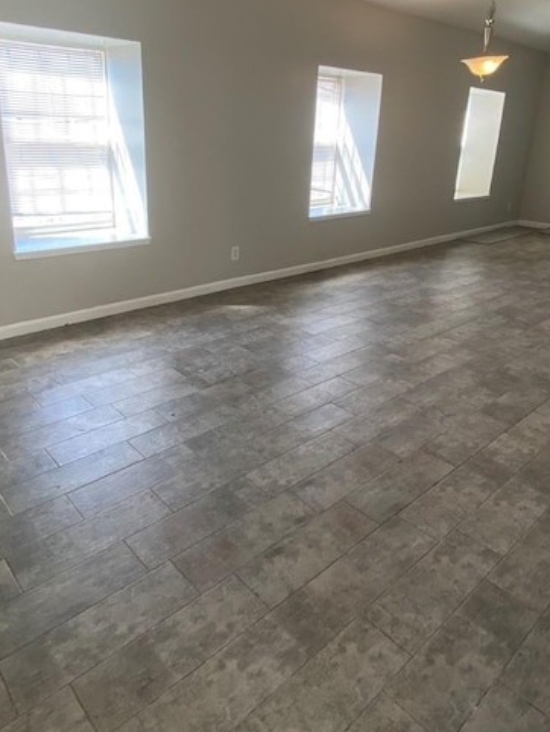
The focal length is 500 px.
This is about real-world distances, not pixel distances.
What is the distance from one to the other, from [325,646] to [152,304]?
10.7ft

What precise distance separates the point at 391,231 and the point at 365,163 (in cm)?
104

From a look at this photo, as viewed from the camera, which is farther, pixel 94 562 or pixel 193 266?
pixel 193 266

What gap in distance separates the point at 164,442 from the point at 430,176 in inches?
224

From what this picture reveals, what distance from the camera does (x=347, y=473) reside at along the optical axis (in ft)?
8.15

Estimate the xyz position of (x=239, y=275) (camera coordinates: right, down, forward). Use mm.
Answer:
(-368, -945, 4941)

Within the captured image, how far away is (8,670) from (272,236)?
4.19 m

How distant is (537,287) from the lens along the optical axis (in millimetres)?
5442

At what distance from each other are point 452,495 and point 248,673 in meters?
1.19

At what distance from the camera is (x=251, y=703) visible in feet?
5.14

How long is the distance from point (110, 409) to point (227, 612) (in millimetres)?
1464

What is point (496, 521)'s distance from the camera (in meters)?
2.26

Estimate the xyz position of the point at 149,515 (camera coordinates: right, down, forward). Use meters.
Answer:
(-0.53, 0.60, 2.19)

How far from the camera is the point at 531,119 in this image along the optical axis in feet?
26.7

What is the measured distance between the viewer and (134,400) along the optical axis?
9.84 ft

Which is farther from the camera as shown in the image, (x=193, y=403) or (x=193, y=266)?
(x=193, y=266)

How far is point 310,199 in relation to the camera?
5.42 meters

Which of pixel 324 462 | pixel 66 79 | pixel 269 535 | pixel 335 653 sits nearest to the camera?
pixel 335 653

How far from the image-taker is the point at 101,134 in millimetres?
3827

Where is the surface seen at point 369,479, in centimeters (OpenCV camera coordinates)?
(43, 50, 245)

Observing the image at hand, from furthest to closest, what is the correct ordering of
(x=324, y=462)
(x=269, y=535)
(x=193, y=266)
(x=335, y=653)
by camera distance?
(x=193, y=266)
(x=324, y=462)
(x=269, y=535)
(x=335, y=653)

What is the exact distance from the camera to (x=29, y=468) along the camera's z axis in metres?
2.42

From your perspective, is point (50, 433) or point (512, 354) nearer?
point (50, 433)
